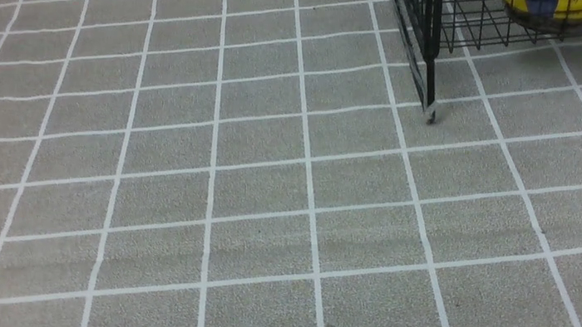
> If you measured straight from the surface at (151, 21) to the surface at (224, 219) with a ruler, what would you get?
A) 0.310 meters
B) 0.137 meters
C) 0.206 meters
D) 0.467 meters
C)
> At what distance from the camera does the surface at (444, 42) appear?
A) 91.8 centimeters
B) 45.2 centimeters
B)
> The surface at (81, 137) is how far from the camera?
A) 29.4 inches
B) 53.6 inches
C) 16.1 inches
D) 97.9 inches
C)
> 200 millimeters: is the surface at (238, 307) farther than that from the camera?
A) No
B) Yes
B)
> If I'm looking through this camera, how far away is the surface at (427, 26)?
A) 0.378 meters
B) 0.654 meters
A)
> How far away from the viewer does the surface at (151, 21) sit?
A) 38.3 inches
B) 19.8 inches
B)
